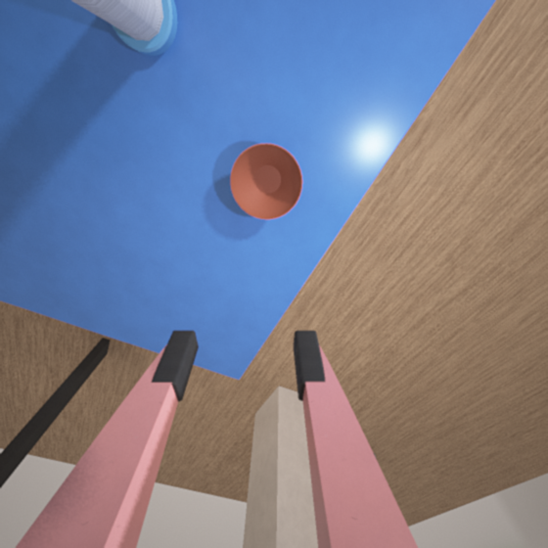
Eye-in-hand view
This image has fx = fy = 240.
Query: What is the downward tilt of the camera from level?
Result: 59 degrees
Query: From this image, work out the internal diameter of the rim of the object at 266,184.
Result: 116 millimeters
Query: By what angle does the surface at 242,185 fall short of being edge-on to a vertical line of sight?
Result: 38 degrees
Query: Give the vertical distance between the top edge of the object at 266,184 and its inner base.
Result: 45 millimeters
